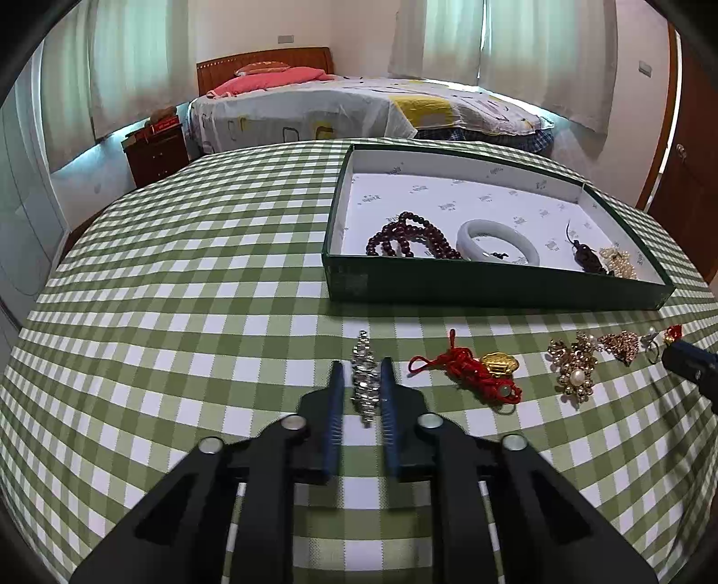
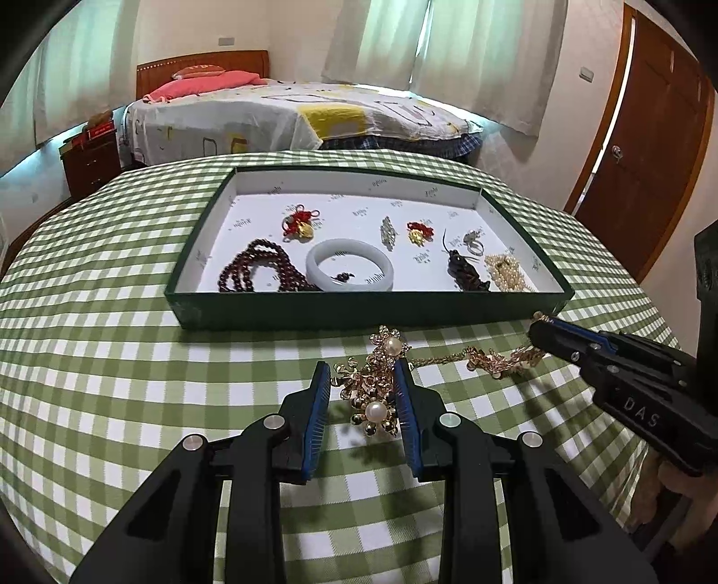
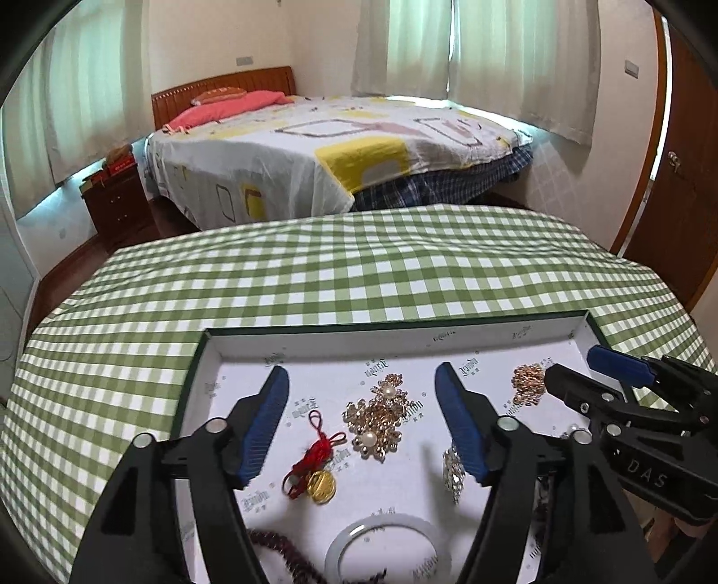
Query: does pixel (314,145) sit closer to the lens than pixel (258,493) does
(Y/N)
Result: N.
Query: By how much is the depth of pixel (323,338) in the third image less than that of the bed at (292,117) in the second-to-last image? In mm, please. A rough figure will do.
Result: 298 mm.
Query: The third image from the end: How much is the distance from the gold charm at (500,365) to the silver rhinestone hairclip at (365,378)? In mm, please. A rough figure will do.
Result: 69 mm.
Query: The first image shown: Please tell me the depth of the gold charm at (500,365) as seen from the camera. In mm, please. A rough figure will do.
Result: 126 mm.
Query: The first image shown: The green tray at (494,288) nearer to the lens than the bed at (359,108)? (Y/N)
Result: Y.
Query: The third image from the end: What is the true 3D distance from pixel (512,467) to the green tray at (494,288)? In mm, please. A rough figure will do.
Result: 114 mm.
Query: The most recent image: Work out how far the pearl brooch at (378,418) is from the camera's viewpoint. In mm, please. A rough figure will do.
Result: 170 mm.
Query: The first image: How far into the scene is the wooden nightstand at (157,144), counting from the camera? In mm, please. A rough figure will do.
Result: 1274 mm.
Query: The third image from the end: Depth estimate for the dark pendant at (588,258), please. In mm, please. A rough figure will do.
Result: 187 mm.
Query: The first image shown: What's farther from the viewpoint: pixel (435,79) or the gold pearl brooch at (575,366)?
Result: Pixel (435,79).
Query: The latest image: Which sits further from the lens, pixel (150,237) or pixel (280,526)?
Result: Pixel (150,237).
